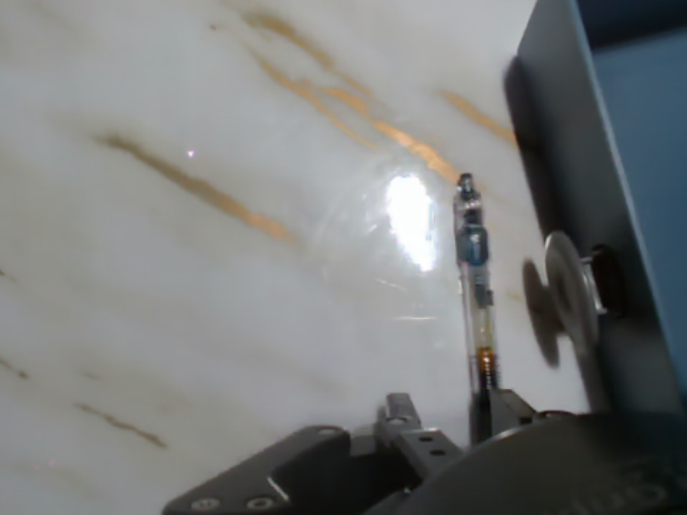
depth of point (110, 289)	0.255 m
depth at point (441, 262)	0.253 m
depth to point (172, 45)	0.267 m
